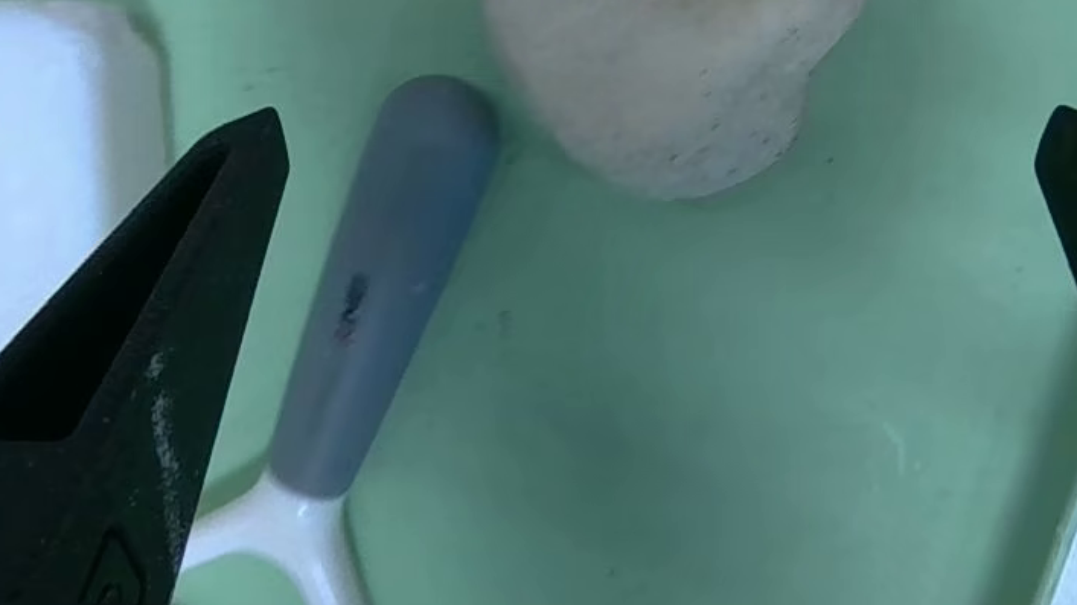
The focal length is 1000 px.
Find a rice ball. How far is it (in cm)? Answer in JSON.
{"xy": [677, 28], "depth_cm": 14.8}
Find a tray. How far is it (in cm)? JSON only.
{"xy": [1053, 482], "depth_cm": 18.5}
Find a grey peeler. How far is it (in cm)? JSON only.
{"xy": [383, 285], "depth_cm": 18.6}
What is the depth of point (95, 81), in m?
0.189
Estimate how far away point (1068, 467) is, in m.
0.184
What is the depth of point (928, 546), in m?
0.191
